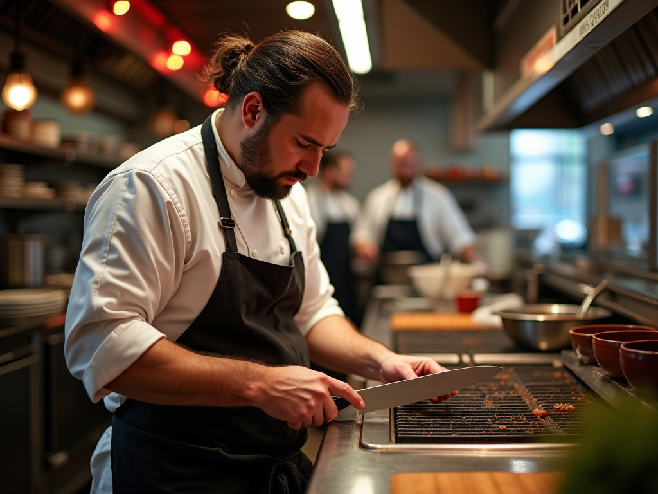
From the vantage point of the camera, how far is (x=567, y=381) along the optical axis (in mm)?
1373

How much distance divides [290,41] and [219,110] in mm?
254

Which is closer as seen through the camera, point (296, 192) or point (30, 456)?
point (296, 192)

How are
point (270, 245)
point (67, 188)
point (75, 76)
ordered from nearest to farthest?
point (270, 245), point (75, 76), point (67, 188)

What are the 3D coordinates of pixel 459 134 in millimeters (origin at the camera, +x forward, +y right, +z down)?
(6438, 1444, -1245)

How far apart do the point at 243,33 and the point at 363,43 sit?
957mm

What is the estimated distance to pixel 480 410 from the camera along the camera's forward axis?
3.89 ft

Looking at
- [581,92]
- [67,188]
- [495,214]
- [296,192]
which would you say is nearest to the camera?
[296,192]

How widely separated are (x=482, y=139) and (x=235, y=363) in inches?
261

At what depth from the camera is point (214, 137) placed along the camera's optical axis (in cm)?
132

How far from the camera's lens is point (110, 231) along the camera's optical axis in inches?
41.0

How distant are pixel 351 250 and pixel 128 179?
4.30 metres

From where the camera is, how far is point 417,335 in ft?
6.75

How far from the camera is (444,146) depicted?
718 centimetres

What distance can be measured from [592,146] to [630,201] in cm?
121

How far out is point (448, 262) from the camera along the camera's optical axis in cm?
281

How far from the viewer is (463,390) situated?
4.41ft

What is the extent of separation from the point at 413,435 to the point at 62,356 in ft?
7.26

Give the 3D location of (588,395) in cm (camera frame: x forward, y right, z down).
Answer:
(126, 56, 32)

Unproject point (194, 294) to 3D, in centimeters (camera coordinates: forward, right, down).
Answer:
(117, -27, 10)

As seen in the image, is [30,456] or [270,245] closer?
[270,245]

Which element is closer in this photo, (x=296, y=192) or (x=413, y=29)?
(x=296, y=192)

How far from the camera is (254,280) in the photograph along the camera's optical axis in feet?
4.12
